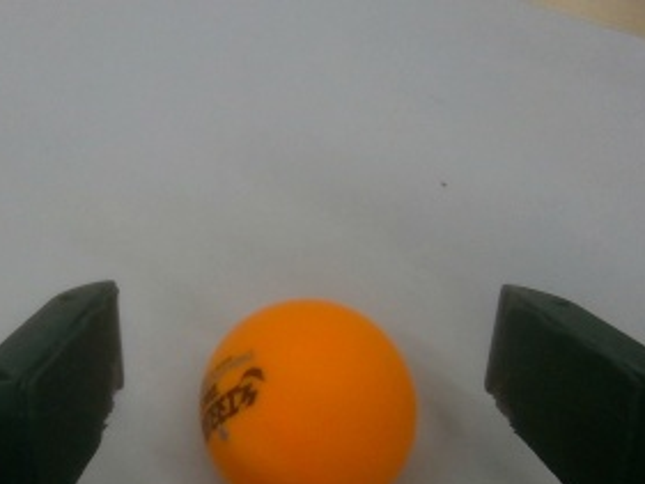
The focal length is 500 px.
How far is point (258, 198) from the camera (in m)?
0.157
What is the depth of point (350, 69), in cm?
19.0
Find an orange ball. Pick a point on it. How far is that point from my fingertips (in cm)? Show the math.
Where the fingertips would meet: at (298, 304), depth ≈ 11.2 cm
Orange ball: at (308, 407), depth ≈ 8.1 cm
Ahead = object depth - fingertip depth = 8.1 - 11.2 = -3.1 cm
Right of the fingertips ≈ -0.1 cm
Down from the fingertips ≈ 1.5 cm
Straight-line distance = sqrt(ahead^2 + right^2 + down^2) = sqrt((-3.1)^2 + (-0.1)^2 + 1.5^2) = 3.4 cm
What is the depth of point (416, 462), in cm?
11.4
